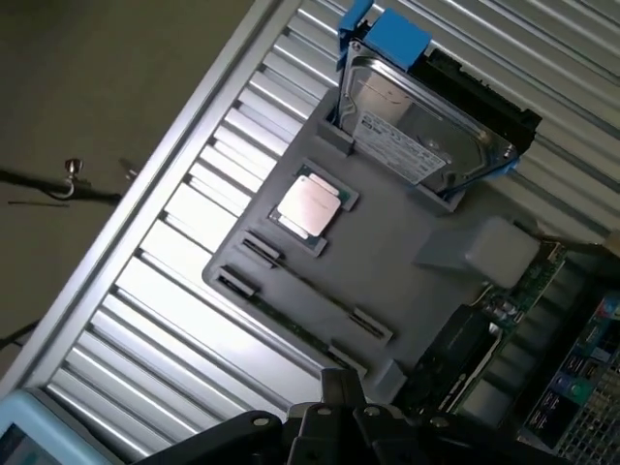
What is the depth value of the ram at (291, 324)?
12.6 inches
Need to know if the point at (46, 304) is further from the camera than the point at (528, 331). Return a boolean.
True
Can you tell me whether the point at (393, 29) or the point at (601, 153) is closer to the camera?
The point at (393, 29)
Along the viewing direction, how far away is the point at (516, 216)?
13.1 inches
